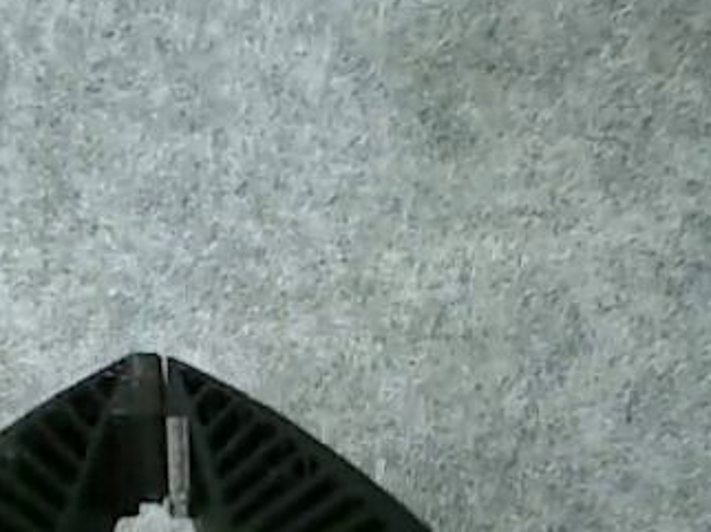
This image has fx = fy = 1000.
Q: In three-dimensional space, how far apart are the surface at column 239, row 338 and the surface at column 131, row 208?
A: The surface at column 239, row 338 and the surface at column 131, row 208 sit about 3.4 centimeters from each other.
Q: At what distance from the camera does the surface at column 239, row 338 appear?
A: The surface at column 239, row 338 lies at roughly 20.0 centimeters from the camera.
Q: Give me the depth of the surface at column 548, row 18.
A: The z-distance from the camera to the surface at column 548, row 18 is 18.5 centimeters.
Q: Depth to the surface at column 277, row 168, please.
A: The surface at column 277, row 168 has a depth from the camera of 18.8 centimeters.
